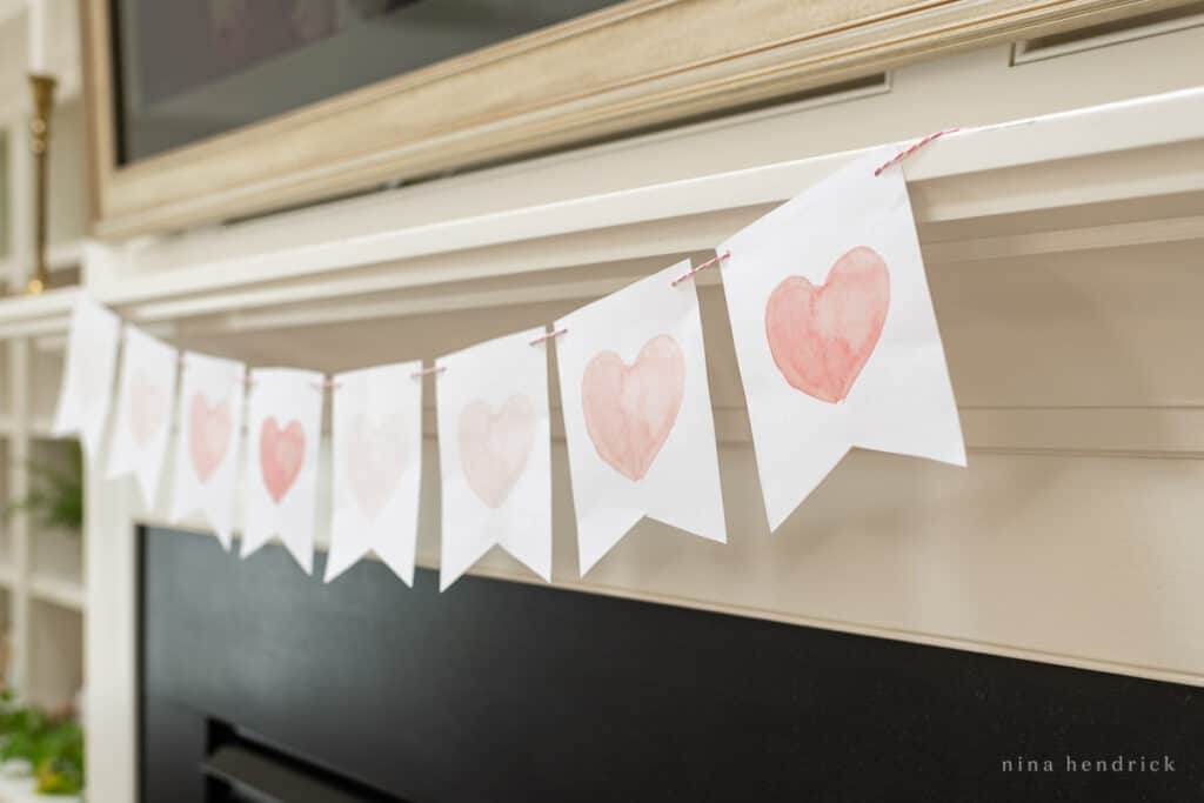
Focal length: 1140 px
For my depth test, please say which of the brass candlestick and the white paper pennant flag @ (838, 334) is the farther object. Reply in plain English.
The brass candlestick is further away.
What's the distance from my viewpoint to the spot at pixel (347, 213)? Reply in plain English.
43.0 inches.
Say the depth of the spot at pixel (655, 473). Reply in plain English.
The camera is 29.6 inches from the spot at pixel (655, 473).
